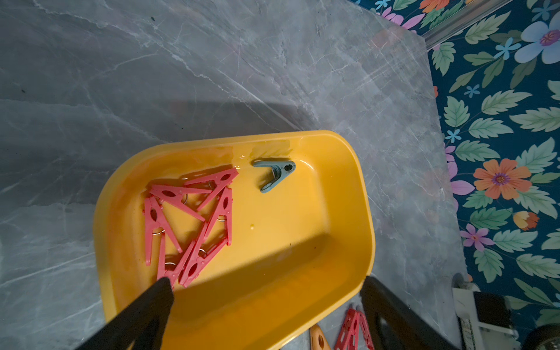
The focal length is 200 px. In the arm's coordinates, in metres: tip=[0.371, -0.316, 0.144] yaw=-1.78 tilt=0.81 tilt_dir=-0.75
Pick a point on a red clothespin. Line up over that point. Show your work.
Red clothespin: pixel (154, 218)
Spot straight below the gripper: (217, 252)
Gap right in the picture ≈ -0.056 m
Gap up in the picture ≈ 0.031 m
Picture right, in the arm's axes = (cos(yaw), sin(yaw)) = (cos(-1.78), sin(-1.78)) = (-0.208, -0.978)
Picture up, in the arm's axes = (-sin(yaw), cos(yaw)) = (0.978, -0.208)
Move = gap right × picture right + gap up × picture up = -0.056 × (-0.208, -0.978) + 0.031 × (0.978, -0.208) = (0.042, 0.048) m
Goal = tip + move = (0.371, -0.316) + (0.042, 0.048) = (0.413, -0.268) m
Distance to move = √(0.042² + 0.048²) = 0.064 m
Lined up already (within 0.02 m)? 0.064 ≥ 0.02, so no
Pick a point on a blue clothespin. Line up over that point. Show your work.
Blue clothespin: pixel (283, 168)
Spot straight below the gripper: (217, 252)
Gap right in the picture ≈ 0.073 m
Gap up in the picture ≈ 0.086 m
Picture right, in the arm's axes = (cos(yaw), sin(yaw)) = (cos(-1.78), sin(-1.78)) = (-0.208, -0.978)
Picture up, in the arm's axes = (-sin(yaw), cos(yaw)) = (0.978, -0.208)
Move = gap right × picture right + gap up × picture up = 0.073 × (-0.208, -0.978) + 0.086 × (0.978, -0.208) = (0.069, -0.089) m
Goal = tip + move = (0.371, -0.316) + (0.069, -0.089) = (0.440, -0.405) m
Distance to move = √(0.069² + (-0.089)²) = 0.113 m
Lined up already (within 0.02 m)? 0.113 ≥ 0.02, so no
